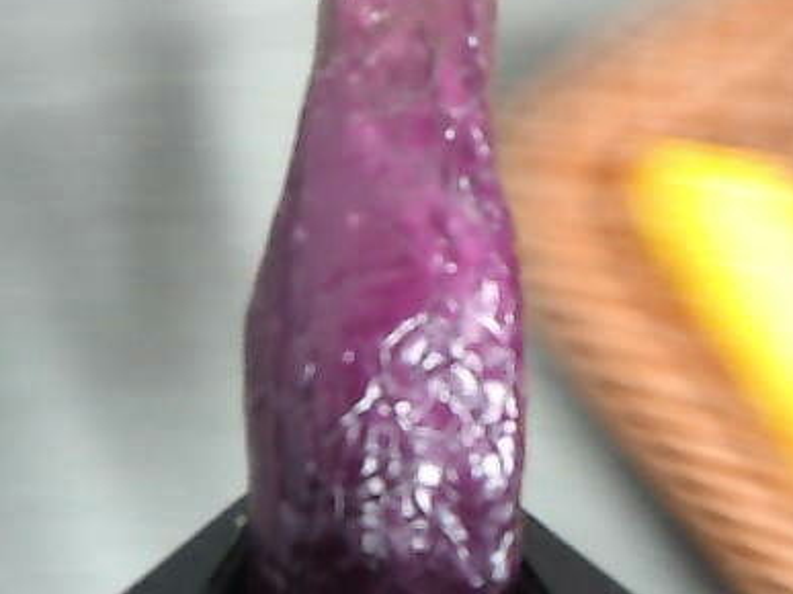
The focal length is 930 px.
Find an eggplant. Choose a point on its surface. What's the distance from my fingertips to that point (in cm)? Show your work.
Where the fingertips would meet: at (373, 520), depth ≈ 13.3 cm
Eggplant: at (384, 326), depth ≈ 8.3 cm
Forward = object depth − fingertip depth = 8.3 − 13.3 = -5.0 cm
Right of the fingertips ≈ 0.1 cm
Down from the fingertips ≈ -2.7 cm
Distance = √(forward² + right² + down²) = √((-5.0)² + 0.1² + (-2.7)²) = 5.7 cm
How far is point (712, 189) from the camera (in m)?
0.262
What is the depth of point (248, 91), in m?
0.317
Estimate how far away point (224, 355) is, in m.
0.290
